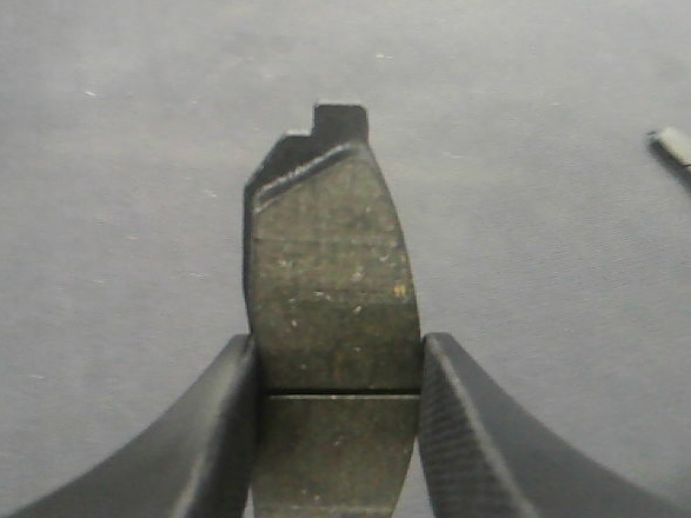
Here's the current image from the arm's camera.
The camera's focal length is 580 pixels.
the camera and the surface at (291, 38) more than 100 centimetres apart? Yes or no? No
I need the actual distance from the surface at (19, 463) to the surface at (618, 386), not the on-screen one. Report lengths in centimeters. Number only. 36.8
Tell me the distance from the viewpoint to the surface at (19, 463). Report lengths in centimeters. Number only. 32.4
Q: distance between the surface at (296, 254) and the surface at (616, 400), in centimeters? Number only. 34.1
